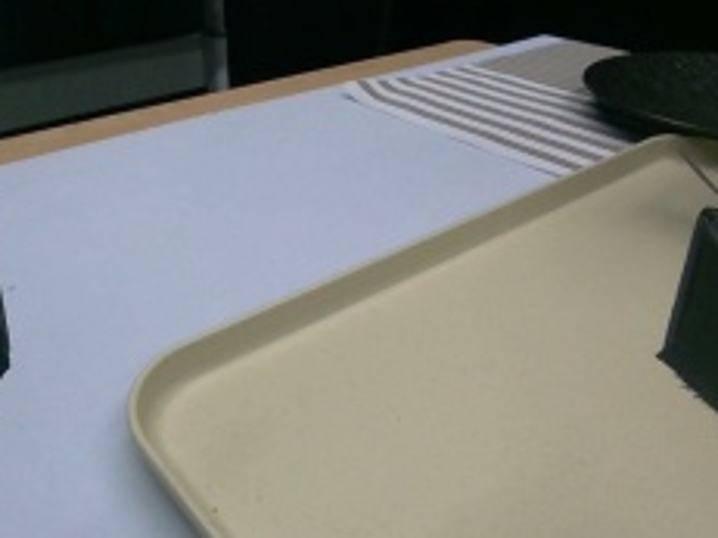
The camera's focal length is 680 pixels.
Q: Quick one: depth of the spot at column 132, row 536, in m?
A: 0.18 metres.
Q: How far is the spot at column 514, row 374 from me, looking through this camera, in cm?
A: Looks like 25 centimetres.
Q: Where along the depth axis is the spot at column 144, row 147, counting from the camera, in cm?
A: Somewhere near 42 centimetres.
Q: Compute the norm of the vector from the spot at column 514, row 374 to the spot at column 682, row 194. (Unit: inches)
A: My estimate is 8 inches.
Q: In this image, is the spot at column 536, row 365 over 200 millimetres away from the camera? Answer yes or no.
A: yes
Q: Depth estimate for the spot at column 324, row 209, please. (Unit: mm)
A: Maybe 358 millimetres.
